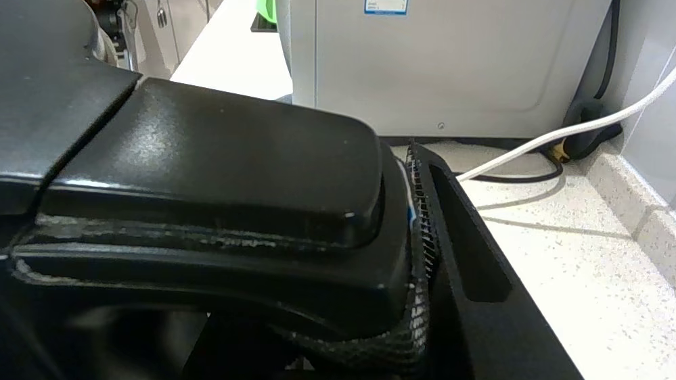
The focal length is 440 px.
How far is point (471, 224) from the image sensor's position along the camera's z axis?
0.090m

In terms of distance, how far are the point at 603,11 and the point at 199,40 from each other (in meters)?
0.707

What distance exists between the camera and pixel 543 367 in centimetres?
6.1

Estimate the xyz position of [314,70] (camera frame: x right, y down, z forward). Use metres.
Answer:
(-0.027, -0.134, 0.487)

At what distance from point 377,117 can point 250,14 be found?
1.971 ft

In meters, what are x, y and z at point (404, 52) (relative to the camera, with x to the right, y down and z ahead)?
(0.072, -0.151, 0.476)

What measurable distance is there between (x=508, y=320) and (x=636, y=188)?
48.0 centimetres

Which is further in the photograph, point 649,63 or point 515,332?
point 649,63

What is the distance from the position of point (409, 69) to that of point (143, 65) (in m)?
1.233

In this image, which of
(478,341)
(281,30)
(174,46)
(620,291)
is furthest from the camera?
(174,46)

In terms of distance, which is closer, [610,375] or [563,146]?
[610,375]

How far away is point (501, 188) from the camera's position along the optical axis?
1.650ft

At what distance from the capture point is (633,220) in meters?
0.452

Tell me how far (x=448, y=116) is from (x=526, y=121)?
0.319 ft

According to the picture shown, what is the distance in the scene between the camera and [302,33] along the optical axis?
460 mm

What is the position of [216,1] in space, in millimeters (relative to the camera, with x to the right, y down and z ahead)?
(-424, -656, 1485)

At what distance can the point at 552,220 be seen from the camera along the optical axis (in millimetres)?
467

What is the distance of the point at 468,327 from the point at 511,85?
1.631 feet

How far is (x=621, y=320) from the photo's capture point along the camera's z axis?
1.231 ft

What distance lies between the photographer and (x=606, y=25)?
480 mm

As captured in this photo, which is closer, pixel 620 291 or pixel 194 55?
pixel 620 291

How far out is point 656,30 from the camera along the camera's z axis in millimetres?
443

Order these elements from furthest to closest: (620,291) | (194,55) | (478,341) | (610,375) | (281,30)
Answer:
(194,55), (281,30), (620,291), (610,375), (478,341)
